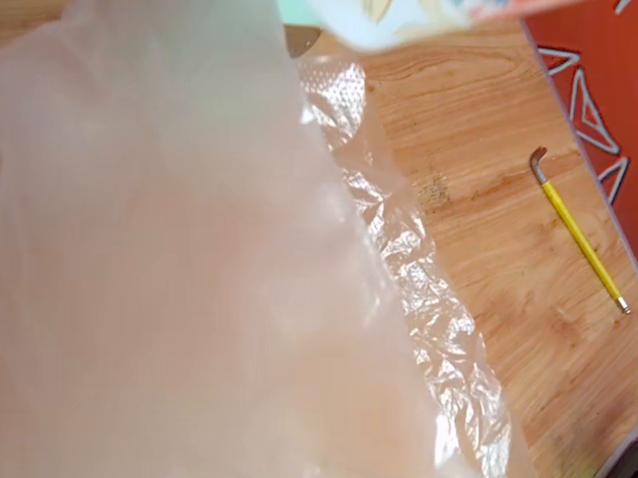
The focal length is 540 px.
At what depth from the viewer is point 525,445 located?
418 millimetres

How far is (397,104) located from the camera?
482 mm

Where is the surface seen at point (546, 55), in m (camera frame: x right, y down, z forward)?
(0.286, -0.213, 0.669)

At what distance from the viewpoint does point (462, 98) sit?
0.53 m

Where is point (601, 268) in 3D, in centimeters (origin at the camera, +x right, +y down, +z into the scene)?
(30.0, 2.9, 54.5)

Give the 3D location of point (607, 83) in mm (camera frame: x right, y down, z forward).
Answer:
(341, -171, 619)

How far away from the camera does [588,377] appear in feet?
1.60

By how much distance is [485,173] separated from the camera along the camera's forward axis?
511 millimetres

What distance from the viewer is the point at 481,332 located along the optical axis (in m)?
0.44

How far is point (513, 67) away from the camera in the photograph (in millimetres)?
591

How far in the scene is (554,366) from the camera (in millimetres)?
472

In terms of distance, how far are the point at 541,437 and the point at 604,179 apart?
362mm

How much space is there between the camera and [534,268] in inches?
19.77
